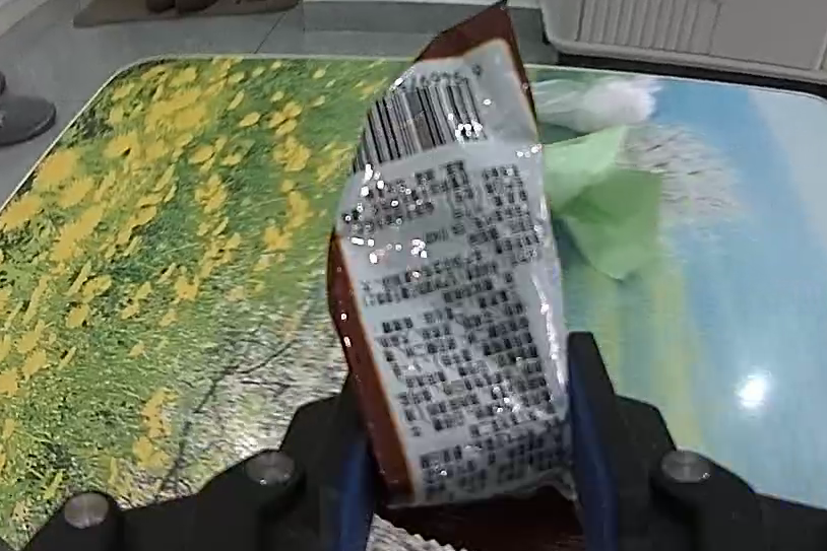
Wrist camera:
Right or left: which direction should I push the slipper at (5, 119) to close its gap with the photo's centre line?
right
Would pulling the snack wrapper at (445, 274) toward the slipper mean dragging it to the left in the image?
yes
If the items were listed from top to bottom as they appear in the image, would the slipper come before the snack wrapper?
yes
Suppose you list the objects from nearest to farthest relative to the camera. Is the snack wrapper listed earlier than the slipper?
yes
